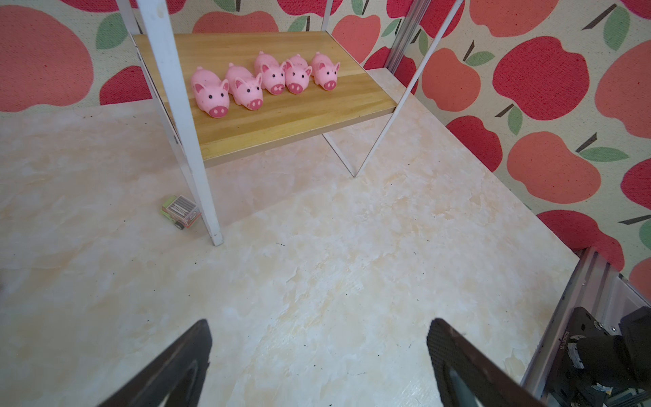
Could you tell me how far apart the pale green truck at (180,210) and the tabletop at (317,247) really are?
201 millimetres
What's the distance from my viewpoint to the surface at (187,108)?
155 millimetres
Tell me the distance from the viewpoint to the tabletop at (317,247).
367 millimetres
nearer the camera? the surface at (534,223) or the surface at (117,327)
the surface at (117,327)
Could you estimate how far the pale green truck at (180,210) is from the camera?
303 millimetres
